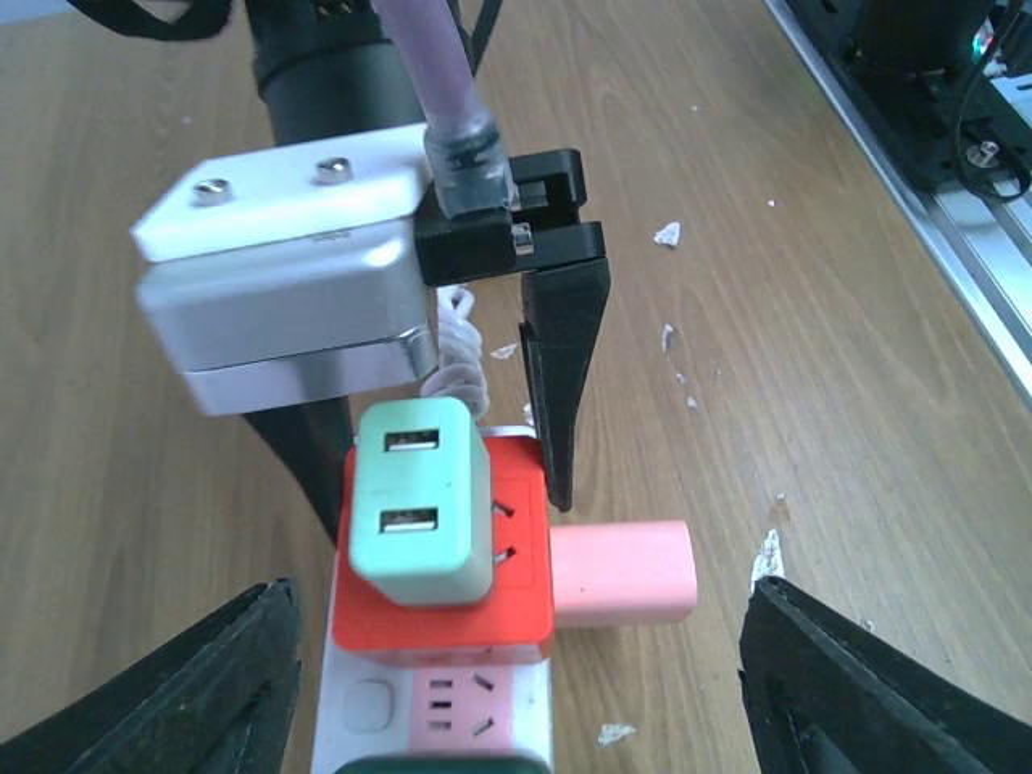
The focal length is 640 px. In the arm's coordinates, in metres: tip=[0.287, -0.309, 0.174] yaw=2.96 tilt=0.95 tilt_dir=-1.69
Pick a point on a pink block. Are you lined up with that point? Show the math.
Pink block: pixel (618, 573)
Going straight down, the gripper lands at: (553, 679)
Error right in the picture ≈ 0.021 m
Error up in the picture ≈ 0.026 m
Picture right, in the arm's axes = (cos(yaw), sin(yaw)) = (cos(2.96), sin(2.96)) = (-0.984, 0.181)
Picture up, in the arm's axes = (-sin(yaw), cos(yaw)) = (-0.181, -0.984)
Move = error right × picture right + error up × picture up = 0.021 × (-0.984, 0.181) + 0.026 × (-0.181, -0.984) = (-0.025, -0.022) m
New position = tip + move = (0.287, -0.309) + (-0.025, -0.022) = (0.262, -0.331) m
Distance to move = √((-0.025)² + (-0.022)²) = 0.033 m
Lined up (within 0.02 m)? 0.033 ≥ 0.02, so no
